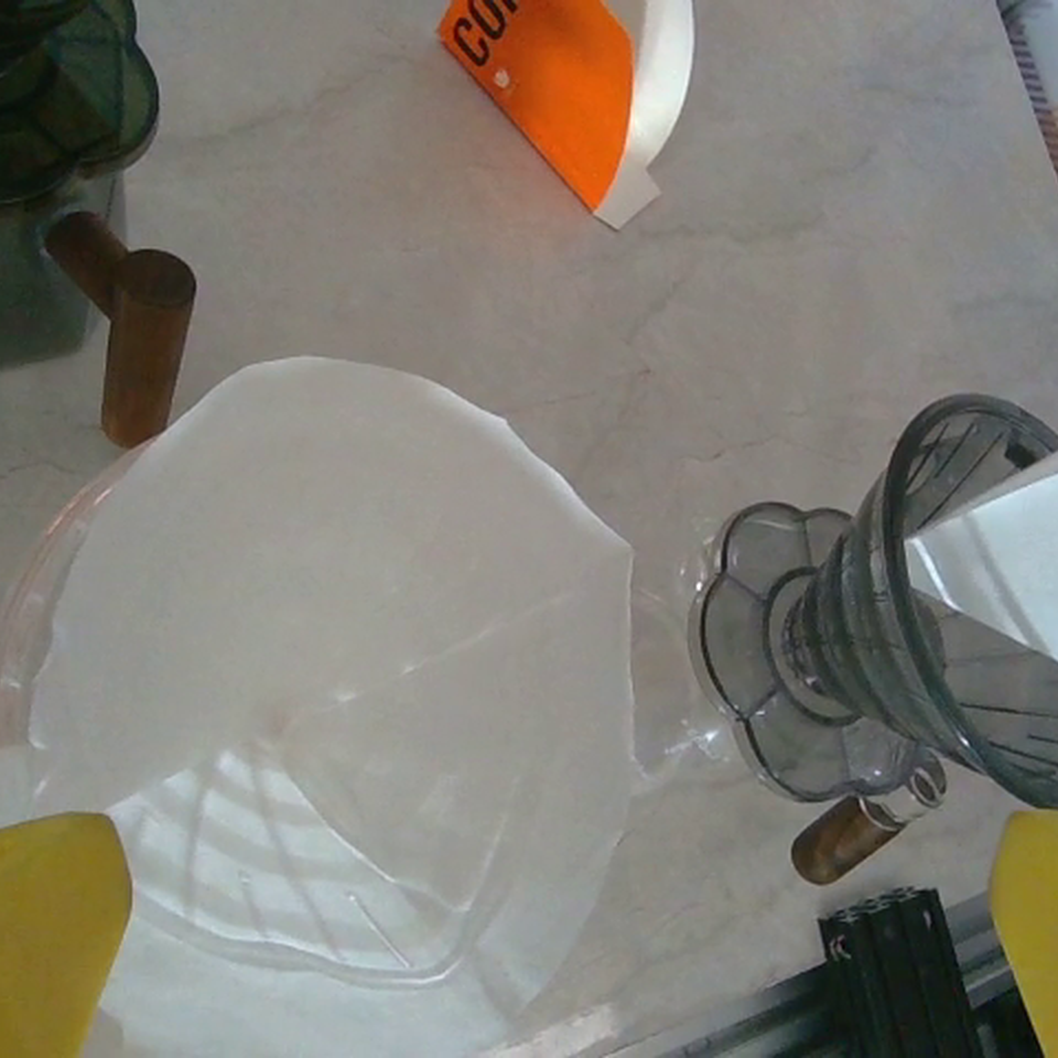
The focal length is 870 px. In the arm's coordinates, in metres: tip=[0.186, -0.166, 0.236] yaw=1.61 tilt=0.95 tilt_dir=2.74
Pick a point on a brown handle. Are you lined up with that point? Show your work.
Brown handle: at (840, 838)
Going straight down, the gripper lands at: (331, 862)
Offset right in the picture ≈ 0.211 m
Offset up in the picture ≈ 0.007 m
Picture right, in the arm's axes = (cos(yaw), sin(yaw)) = (cos(1.61), sin(1.61)) = (-0.039, 0.999)
Picture up, in the arm's axes = (-sin(yaw), cos(yaw)) = (-0.999, -0.039)
Move = offset right × picture right + offset up × picture up = 0.211 × (-0.039, 0.999) + 0.007 × (-0.999, -0.039) = (-0.015, 0.211) m
Target = tip + move = (0.186, -0.166) + (-0.015, 0.211) = (0.171, 0.045) m
Distance to move = √((-0.015)² + 0.211²) = 0.212 m
Lined up (within 0.02 m)? 0.212 ≥ 0.02, so no
